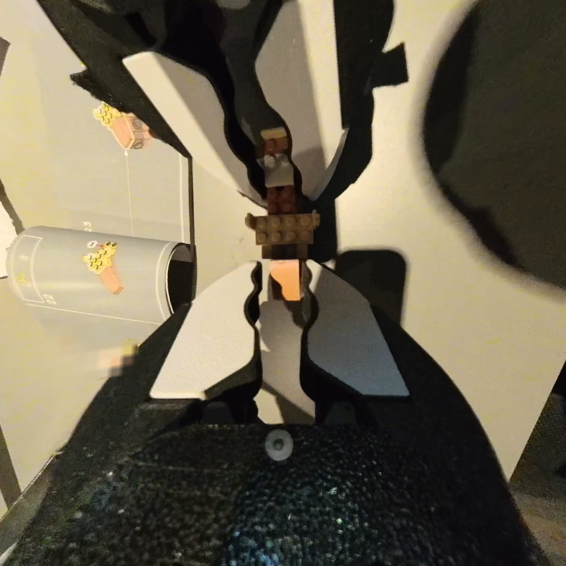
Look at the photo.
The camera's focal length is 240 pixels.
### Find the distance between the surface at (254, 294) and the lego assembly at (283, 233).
Close to 49mm.

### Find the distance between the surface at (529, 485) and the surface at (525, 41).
Close to 353mm.

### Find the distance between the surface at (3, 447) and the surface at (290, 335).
Close to 471mm.

